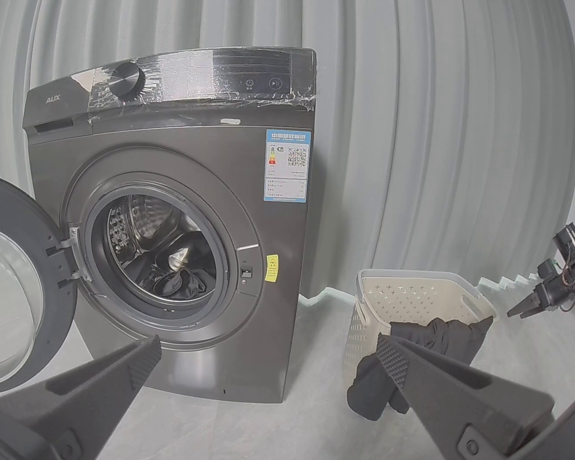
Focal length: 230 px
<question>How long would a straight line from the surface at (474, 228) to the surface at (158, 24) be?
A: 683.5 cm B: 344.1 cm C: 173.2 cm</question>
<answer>C: 173.2 cm</answer>
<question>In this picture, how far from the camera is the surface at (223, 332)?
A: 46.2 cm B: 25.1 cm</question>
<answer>A: 46.2 cm</answer>
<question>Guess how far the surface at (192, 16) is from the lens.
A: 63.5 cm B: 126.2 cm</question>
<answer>A: 63.5 cm</answer>
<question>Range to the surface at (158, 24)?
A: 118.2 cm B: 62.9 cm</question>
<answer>B: 62.9 cm</answer>
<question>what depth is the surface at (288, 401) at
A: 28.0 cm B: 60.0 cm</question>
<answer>B: 60.0 cm</answer>
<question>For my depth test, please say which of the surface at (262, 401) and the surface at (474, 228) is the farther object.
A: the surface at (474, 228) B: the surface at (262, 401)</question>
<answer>A: the surface at (474, 228)</answer>
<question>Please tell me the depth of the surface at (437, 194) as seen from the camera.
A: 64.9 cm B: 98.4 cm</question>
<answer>B: 98.4 cm</answer>
